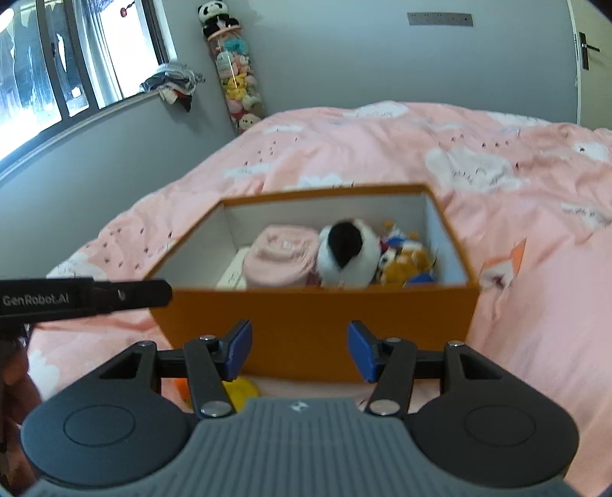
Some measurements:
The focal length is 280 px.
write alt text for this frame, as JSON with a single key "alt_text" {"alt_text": "A black gripper with blue-tipped jaws in front of an open box of soft toys on a pink bed"}
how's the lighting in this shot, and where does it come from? It's lit by daylight from the window on the left, which is blown out in places.
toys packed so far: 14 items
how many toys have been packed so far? 14 items
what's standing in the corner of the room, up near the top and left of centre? It's a tall clear tube full of small plush toys with a panda on top.
Less than 1000 mm between the lens and the pink cloud-print duvet at pixel (497, 171)? Yes
